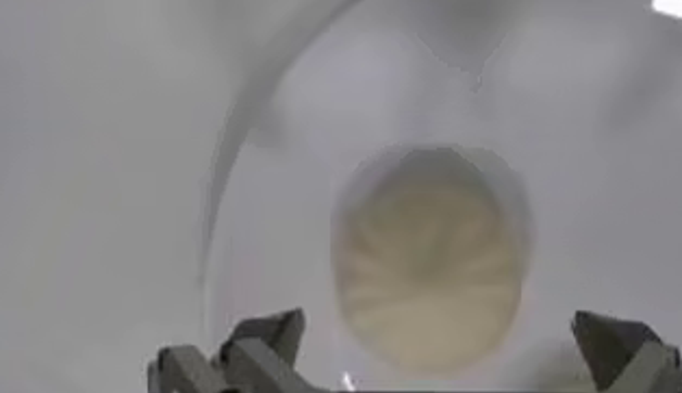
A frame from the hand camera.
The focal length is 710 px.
1. distance camera the baozi at (x=433, y=248)
~320 millimeters.
2. Could you tell me how far apart the baozi at (x=433, y=248) and the spot at pixel (x=259, y=183) really are?
~82 millimeters.
3. Say the depth of the spot at pixel (x=48, y=218).
~332 millimeters.
4. Camera-to-spot at pixel (x=305, y=348) range?
~324 millimeters.
5. What distance separates the spot at pixel (x=142, y=220) from the camera?
~329 millimeters.
6. Guess how far the spot at pixel (x=259, y=183) is from the lens.
~308 millimeters.
